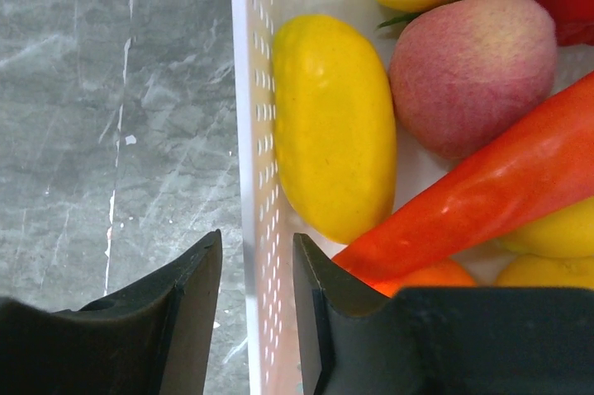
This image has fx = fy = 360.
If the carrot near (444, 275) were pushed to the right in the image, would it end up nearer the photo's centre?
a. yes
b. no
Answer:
b.
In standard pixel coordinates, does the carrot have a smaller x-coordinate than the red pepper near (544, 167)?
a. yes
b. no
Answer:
a.
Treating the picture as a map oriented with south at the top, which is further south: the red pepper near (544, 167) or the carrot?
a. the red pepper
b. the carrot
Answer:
a.
